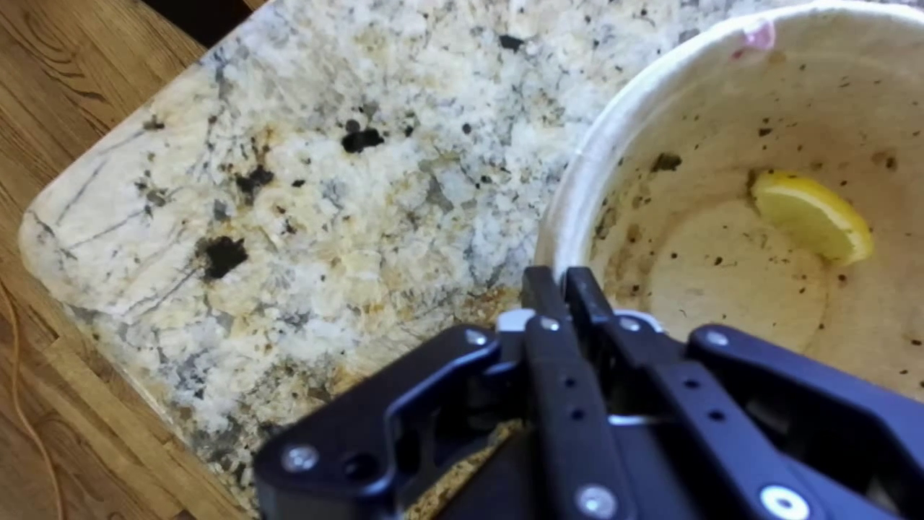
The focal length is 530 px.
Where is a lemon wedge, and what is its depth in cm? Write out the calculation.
Location: (811, 217)
Endpoints: (754, 176), (870, 253)
Size in the image = √((870 - 754)² + (253 - 176)²) = 139 px
True size ≈ 5.7 cm
Distance from the camera = focal length · true size / size in the image = 530 · 5.7 / 139 = 21.7 cm
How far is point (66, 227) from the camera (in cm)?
22.7
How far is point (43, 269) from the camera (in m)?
0.23
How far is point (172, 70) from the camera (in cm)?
110.1
